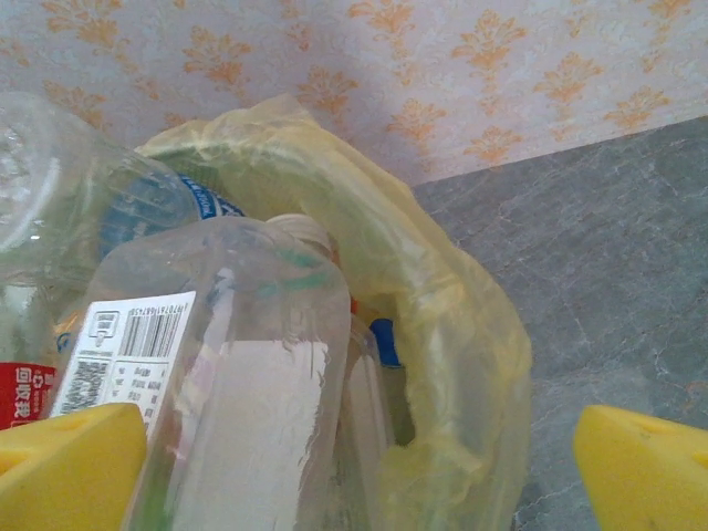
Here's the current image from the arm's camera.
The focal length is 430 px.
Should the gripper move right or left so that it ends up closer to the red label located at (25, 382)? left
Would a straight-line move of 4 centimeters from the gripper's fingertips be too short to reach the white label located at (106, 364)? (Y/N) Y
